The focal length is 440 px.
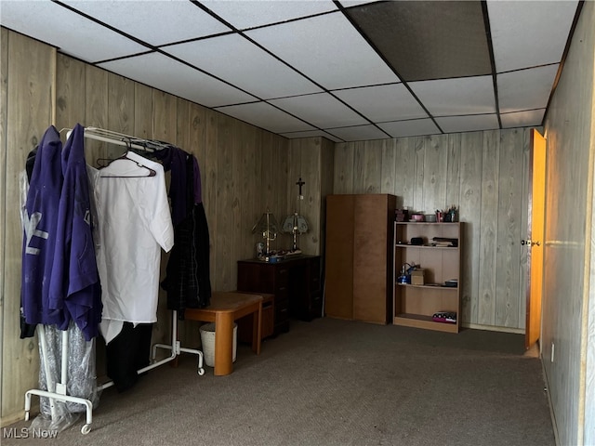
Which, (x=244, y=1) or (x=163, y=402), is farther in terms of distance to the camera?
(x=163, y=402)

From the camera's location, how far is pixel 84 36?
2.58 metres

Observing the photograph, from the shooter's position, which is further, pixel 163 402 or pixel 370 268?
pixel 370 268

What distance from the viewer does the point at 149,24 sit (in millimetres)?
2395

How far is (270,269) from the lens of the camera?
446 centimetres

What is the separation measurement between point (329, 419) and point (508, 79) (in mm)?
2708

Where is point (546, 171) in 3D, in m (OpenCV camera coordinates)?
(2.22, -0.46, 3.89)

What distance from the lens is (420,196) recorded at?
545 cm

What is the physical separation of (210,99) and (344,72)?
1.34 meters

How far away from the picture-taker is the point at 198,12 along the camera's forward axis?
7.39 ft

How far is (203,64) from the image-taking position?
9.90ft

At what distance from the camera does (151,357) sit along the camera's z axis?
11.6ft

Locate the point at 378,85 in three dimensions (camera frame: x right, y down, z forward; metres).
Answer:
(0.64, -1.08, 3.42)

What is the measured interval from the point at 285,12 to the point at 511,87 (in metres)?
2.09

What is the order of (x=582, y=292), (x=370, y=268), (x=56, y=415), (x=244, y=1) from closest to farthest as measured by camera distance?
(x=582, y=292)
(x=244, y=1)
(x=56, y=415)
(x=370, y=268)

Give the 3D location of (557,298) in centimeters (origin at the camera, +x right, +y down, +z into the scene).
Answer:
(160, 47, 269)

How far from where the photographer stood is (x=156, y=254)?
9.52ft

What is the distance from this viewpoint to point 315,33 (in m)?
2.49

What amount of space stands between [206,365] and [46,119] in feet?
7.26

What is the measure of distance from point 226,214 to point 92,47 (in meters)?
2.08

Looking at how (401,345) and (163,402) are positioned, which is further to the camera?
(401,345)

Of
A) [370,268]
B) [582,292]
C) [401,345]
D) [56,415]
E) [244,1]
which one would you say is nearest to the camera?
[582,292]

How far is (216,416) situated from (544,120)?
4144 mm
